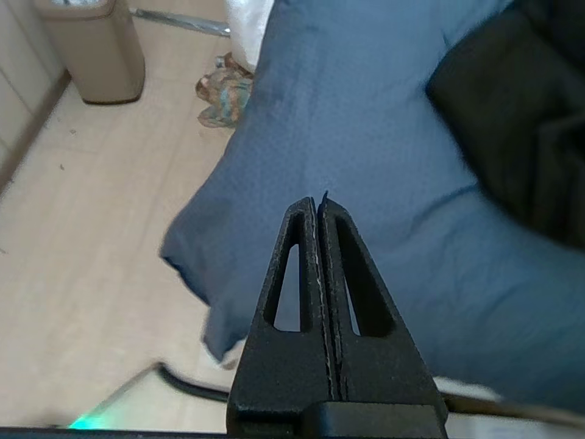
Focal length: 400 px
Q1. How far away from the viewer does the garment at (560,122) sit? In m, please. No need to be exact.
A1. Roughly 0.31 m.

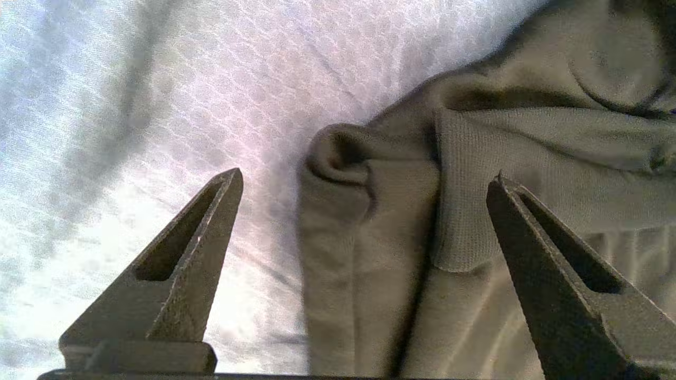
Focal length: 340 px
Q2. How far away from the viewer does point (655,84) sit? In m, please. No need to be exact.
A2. Roughly 0.20 m.

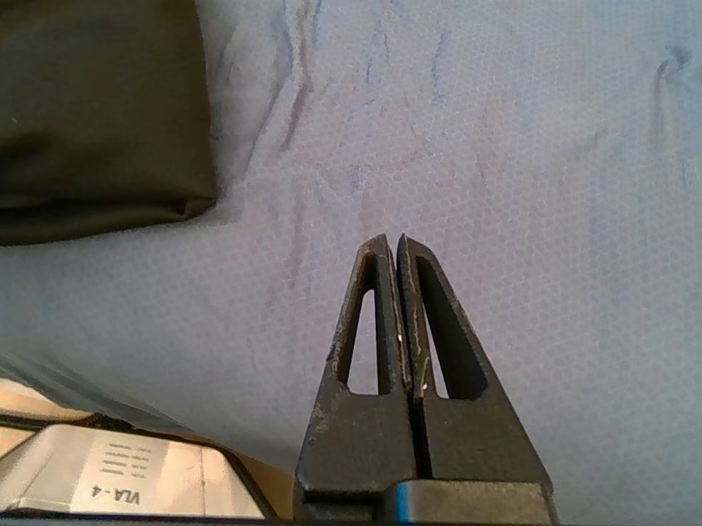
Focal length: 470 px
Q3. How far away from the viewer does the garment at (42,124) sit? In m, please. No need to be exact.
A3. Roughly 0.26 m.

